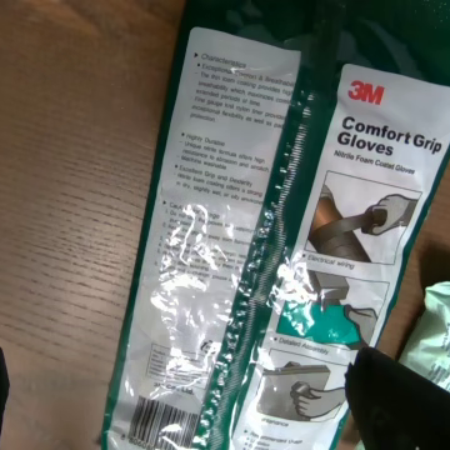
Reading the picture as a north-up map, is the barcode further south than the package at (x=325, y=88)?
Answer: yes
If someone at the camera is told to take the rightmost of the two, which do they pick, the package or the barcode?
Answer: the package
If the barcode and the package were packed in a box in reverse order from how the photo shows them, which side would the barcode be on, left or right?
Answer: right
